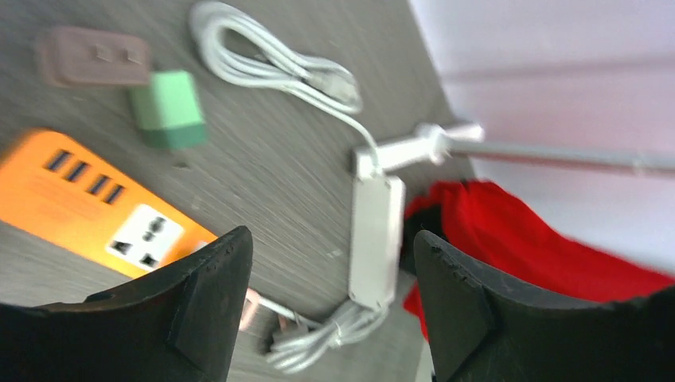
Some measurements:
lens-to-point at (x=402, y=174) distance (cm): 49.6
the point at (x=349, y=366) camera distance (cm): 46.3
line length the point at (x=138, y=139) to the point at (x=349, y=366) (cm): 38.8
the point at (x=54, y=34) z distance from camera (cm): 15.7
